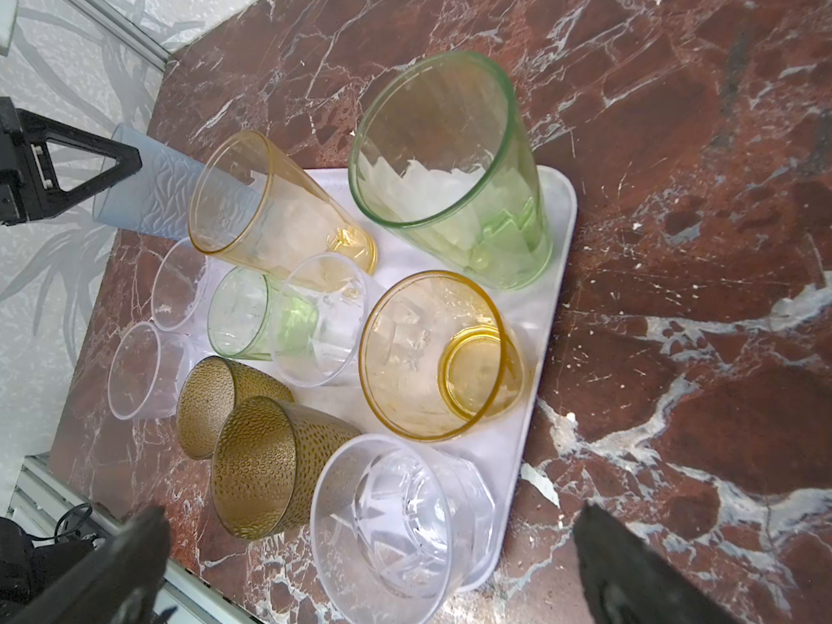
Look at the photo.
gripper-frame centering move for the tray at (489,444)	0.078m to the right and 0.115m down
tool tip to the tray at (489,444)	0.194m
